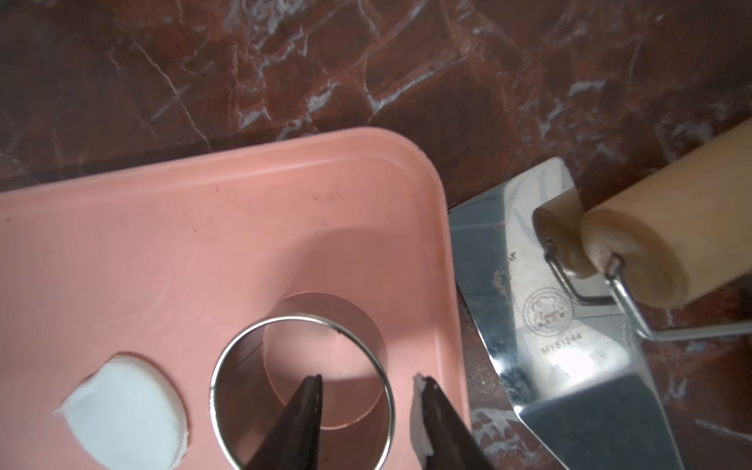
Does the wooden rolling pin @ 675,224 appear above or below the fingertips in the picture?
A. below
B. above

B

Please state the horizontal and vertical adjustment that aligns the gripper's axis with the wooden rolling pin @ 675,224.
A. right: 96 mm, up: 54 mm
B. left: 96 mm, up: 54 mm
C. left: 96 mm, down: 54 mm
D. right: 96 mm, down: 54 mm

A

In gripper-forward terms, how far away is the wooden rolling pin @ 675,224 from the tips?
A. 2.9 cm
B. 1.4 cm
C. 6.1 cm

B

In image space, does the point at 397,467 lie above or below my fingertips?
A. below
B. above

A

